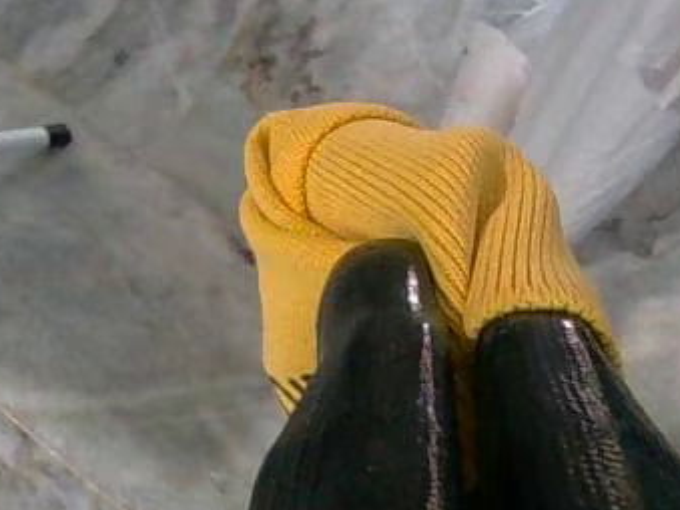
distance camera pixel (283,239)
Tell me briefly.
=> Pixel (283,239) sits 11.2 centimetres from the camera.
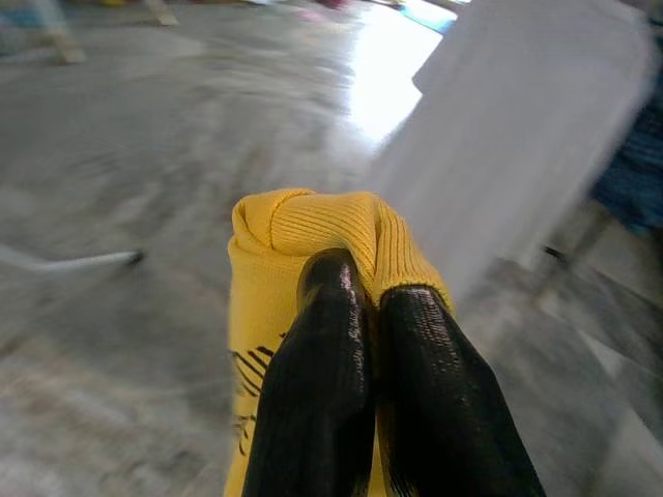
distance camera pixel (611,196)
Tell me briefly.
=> Pixel (611,196) sits 82.5 centimetres from the camera.
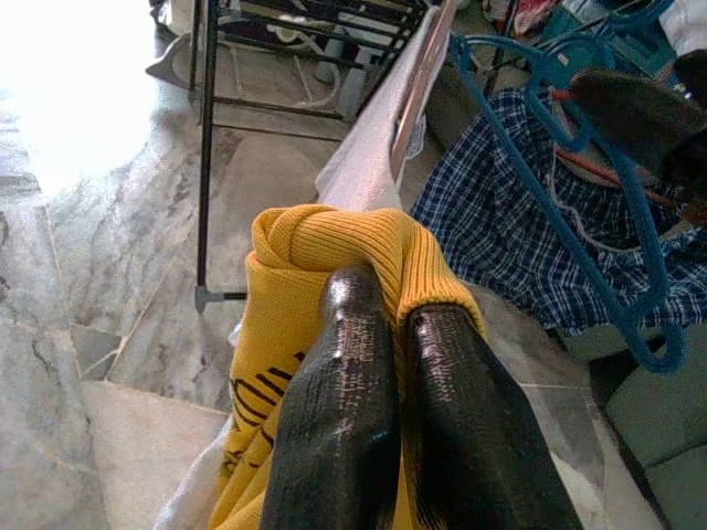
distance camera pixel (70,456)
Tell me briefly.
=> Pixel (70,456) sits 71.0 centimetres from the camera.
